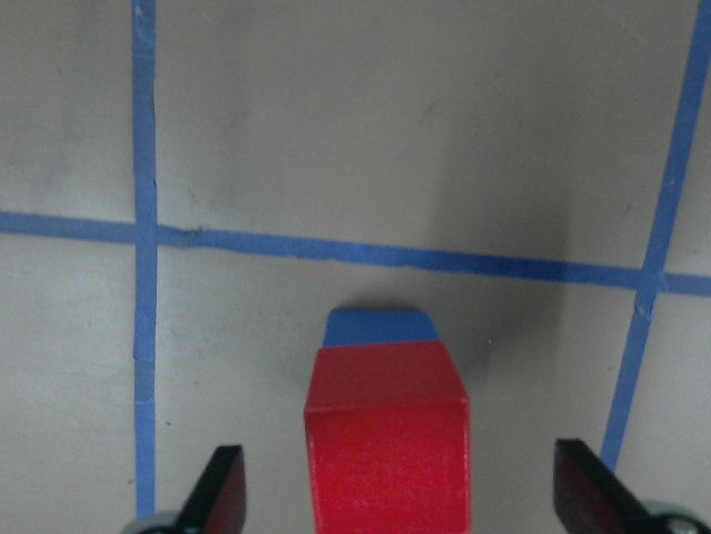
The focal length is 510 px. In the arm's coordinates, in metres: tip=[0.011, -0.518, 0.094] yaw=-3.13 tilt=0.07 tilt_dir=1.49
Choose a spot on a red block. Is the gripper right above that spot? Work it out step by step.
Red block: pixel (386, 411)
Spot straight below the gripper: (396, 456)
Gap right in the picture ≈ -0.004 m
Gap up in the picture ≈ 0.017 m
Picture right, in the arm's axes = (cos(yaw), sin(yaw)) = (cos(-3.13), sin(-3.13)) = (-1.000, -0.012)
Picture up, in the arm's axes = (-sin(yaw), cos(yaw)) = (0.012, -1.000)
Move = gap right · picture right + gap up · picture up = -0.004 · (-1.000, -0.012) + 0.017 · (0.012, -1.000) = (0.004, -0.017) m
Goal = tip + move = (0.011, -0.518) + (0.004, -0.017) = (0.015, -0.535) m
Distance to move = √(0.004² + (-0.017)²) = 0.017 m
Lined up (within 0.02 m)? 0.017 < 0.02, so yes
